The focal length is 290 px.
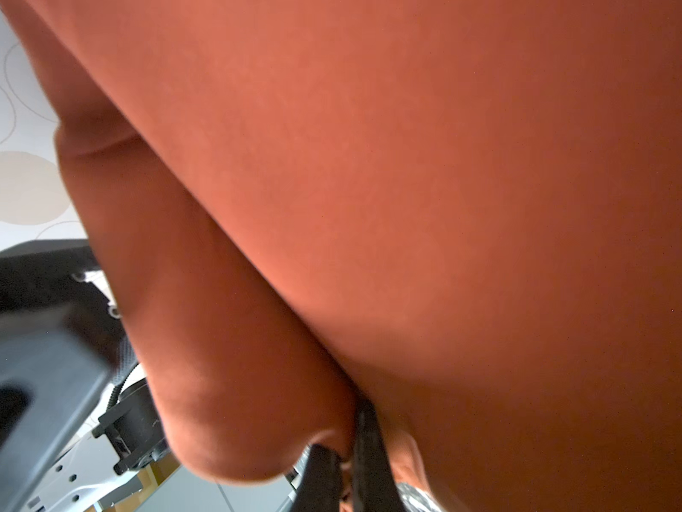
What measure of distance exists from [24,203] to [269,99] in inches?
24.87

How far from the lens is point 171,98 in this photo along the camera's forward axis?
0.052 m

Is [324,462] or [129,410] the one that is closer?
[324,462]

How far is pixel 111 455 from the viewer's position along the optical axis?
329 millimetres

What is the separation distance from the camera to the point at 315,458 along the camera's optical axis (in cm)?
6.9

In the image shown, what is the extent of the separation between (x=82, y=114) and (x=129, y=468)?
16.11 inches

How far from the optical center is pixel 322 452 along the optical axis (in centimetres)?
7.1

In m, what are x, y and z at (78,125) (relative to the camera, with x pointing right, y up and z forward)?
(-0.058, 0.027, 0.064)

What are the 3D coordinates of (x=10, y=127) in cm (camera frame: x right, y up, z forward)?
(-47.3, 17.1, 41.8)

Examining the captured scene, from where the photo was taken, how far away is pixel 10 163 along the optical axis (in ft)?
1.412

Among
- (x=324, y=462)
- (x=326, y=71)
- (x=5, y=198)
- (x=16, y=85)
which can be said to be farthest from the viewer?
(x=5, y=198)

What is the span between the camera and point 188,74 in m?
0.049

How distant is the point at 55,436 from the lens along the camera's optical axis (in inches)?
2.50

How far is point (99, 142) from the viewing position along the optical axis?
0.214 feet

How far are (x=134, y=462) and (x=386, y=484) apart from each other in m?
0.403

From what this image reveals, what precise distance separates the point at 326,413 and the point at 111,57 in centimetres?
9.2

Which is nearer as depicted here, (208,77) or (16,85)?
(208,77)
